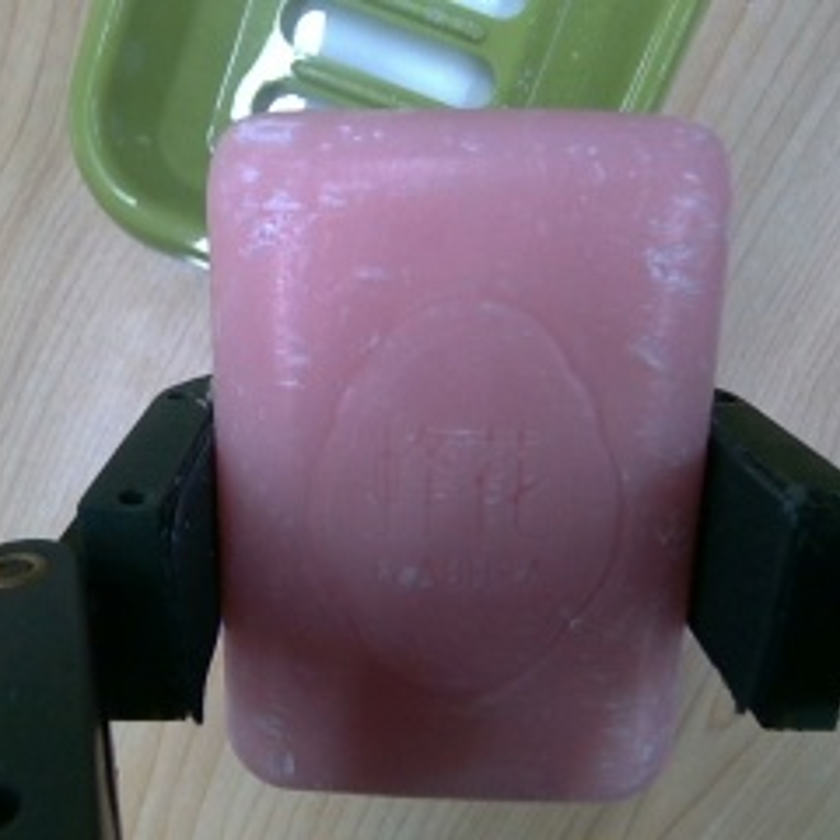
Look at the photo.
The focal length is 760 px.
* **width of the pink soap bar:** 1.9 inches
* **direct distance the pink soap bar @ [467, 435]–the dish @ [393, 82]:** 4.0 inches
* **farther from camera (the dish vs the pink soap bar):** The dish
